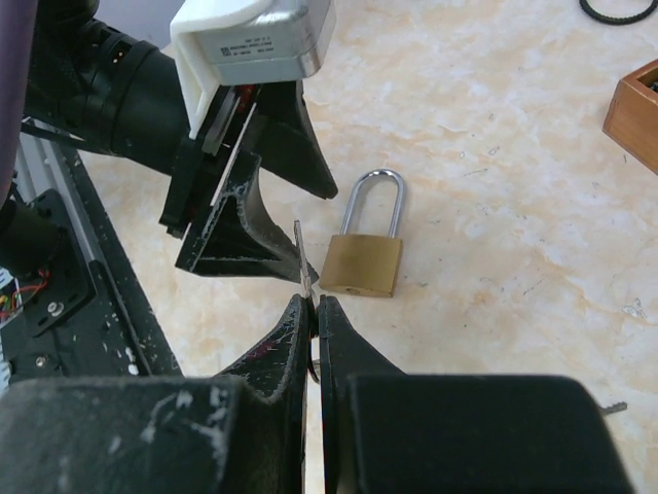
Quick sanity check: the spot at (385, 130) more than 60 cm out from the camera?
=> no
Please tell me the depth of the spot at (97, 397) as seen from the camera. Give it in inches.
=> 1.3 in
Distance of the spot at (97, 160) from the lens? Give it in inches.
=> 20.0 in
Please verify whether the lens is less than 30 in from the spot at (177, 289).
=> yes
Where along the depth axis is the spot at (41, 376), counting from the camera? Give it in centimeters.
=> 35.4 cm
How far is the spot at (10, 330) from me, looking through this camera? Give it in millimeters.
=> 394 mm
